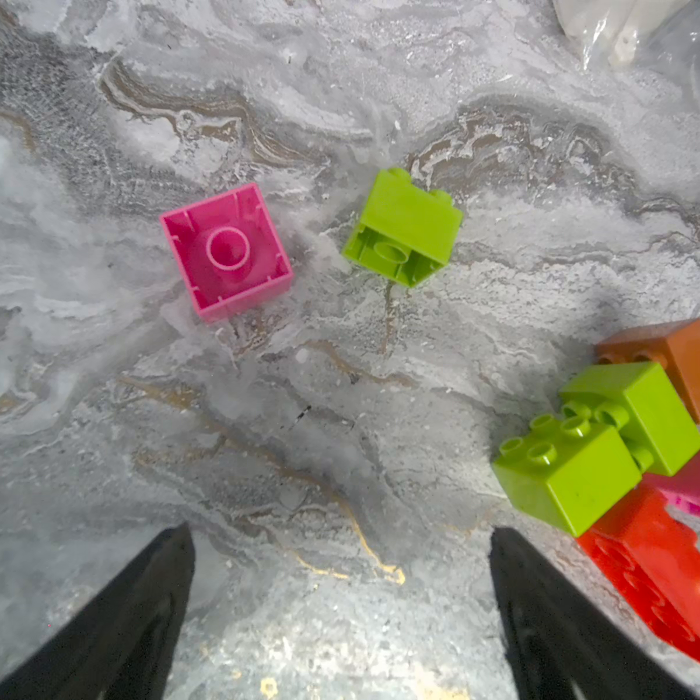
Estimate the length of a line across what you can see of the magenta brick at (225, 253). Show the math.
Physical size: about 3.2 cm
Edge pixels: (181, 271), (277, 234)
Size in pixels = sqrt((277 - 181)^2 + (271 - 234)^2) = 103 px
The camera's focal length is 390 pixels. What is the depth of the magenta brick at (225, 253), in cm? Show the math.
Distance from the camera = focal length * physical size / size in pixels = 390 * 3.2 / 103 = 12.1 cm
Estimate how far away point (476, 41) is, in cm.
18.1
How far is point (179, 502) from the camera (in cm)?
13.1
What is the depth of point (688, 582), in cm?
12.7
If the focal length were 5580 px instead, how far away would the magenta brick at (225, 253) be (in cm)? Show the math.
Distance from the camera = focal length * physical size / size in pixels = 5580 * 3.2 / 103 = 173.4 cm
